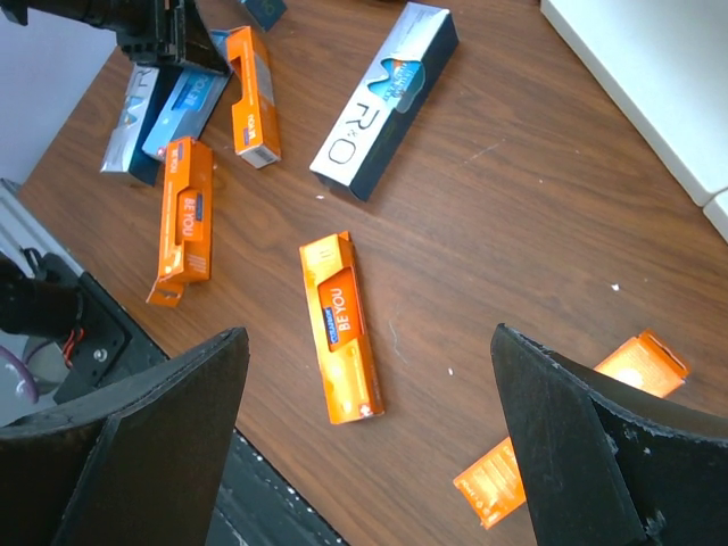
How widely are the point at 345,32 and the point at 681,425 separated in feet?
1.729

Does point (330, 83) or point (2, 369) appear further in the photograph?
point (2, 369)

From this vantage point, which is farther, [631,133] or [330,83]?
[330,83]

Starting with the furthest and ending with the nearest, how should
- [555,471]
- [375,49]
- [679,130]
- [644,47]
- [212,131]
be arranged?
[212,131], [375,49], [644,47], [679,130], [555,471]

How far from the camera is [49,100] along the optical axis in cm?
63.3

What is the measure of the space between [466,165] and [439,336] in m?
0.155

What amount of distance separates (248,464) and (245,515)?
0.139ft

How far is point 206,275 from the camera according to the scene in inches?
18.60

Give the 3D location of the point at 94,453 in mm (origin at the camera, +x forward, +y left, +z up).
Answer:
(68, 43, -27)

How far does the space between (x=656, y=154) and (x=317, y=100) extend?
0.328 m

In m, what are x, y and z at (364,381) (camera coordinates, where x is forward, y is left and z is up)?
(0.353, 0.007, -0.080)

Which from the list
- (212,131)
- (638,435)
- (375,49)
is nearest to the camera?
(638,435)

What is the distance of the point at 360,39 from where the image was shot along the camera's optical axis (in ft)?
1.584

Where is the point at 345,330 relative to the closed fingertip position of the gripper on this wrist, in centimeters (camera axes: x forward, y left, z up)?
(22.4, 2.2, -2.4)

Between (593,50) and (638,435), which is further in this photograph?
(593,50)

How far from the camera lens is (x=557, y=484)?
0.315 ft

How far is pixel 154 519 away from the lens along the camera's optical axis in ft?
0.281

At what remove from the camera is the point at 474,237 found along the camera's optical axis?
38.3cm

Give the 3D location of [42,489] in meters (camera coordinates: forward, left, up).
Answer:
(0.058, 0.043, -0.027)

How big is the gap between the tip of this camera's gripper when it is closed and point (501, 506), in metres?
0.215

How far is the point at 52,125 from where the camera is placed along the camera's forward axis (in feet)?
2.137

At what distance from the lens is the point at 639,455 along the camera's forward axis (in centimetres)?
6.6

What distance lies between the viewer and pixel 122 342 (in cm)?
48.5

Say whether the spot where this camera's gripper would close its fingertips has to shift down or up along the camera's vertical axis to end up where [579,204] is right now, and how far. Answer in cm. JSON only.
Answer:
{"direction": "up", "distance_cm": 7.9}

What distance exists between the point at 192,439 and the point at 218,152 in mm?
473

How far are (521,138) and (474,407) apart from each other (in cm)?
23.3

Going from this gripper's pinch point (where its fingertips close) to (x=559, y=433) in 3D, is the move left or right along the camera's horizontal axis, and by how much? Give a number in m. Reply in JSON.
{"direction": "right", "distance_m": 0.041}
